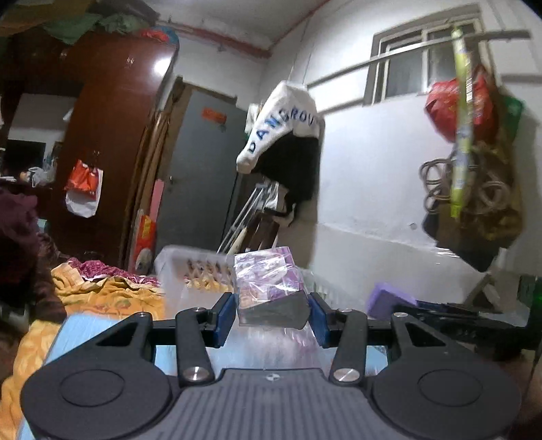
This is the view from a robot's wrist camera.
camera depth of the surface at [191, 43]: 2.5 meters
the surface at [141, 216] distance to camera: 2.3 meters
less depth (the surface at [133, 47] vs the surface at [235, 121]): The surface at [133, 47]
